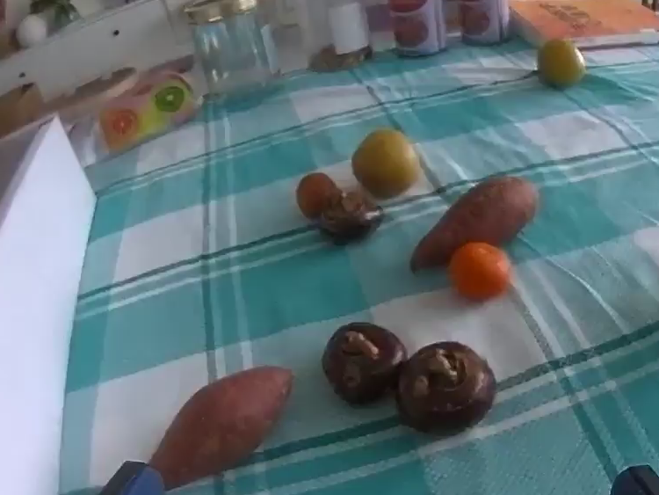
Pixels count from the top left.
Q1. check: width of the green fruit at [382, 165] < 11 cm? Answer in JSON.
A1. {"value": true}

Q2. How far into the scene is the green fruit at [382, 165], counting from the camera, in cm? Answer in JSON.
A2. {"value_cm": 37.5}

Q3. Estimate how far the book at [597, 22] lies from the green fruit at [382, 165] in the physical scene. Give it in cm. Answer in JSON.
A3. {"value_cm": 43.8}

